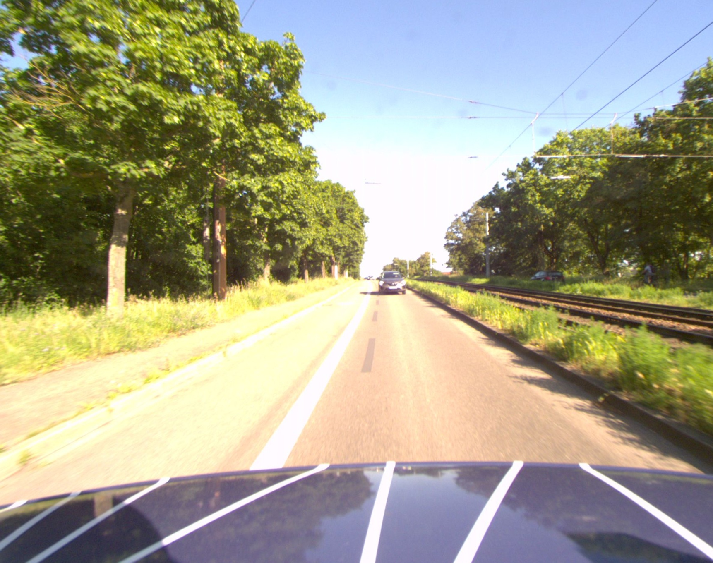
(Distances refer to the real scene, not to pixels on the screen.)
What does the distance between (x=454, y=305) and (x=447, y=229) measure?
54.2 metres

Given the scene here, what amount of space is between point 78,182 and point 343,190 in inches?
1445

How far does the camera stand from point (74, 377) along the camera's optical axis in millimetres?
6394

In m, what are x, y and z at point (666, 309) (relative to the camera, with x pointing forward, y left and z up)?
(12.42, -11.10, -0.99)

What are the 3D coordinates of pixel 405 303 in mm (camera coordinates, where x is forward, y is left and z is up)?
(18108, -2518, -1046)

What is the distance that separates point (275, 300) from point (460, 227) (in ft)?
175

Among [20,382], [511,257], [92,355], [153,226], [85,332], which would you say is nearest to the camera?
[20,382]

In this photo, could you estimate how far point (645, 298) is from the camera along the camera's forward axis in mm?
14225

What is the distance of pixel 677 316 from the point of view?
11.1m

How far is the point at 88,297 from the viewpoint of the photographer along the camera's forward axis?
14.4m

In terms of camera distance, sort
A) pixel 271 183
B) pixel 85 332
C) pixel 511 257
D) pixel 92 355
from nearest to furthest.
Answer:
pixel 92 355 < pixel 85 332 < pixel 271 183 < pixel 511 257

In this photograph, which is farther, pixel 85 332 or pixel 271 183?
pixel 271 183

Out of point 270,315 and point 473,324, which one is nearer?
point 473,324

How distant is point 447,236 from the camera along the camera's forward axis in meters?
64.9

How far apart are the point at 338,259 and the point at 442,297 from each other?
41.8 metres

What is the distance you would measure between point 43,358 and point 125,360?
1194 mm

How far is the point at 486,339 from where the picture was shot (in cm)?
850

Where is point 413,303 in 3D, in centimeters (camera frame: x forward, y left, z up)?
(1790, -287, -105)

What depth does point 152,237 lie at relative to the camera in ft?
54.6

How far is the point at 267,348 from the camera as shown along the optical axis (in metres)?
8.97

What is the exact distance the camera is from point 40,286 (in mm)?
12902

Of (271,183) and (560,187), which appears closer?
(271,183)

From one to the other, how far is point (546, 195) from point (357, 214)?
65.6 feet
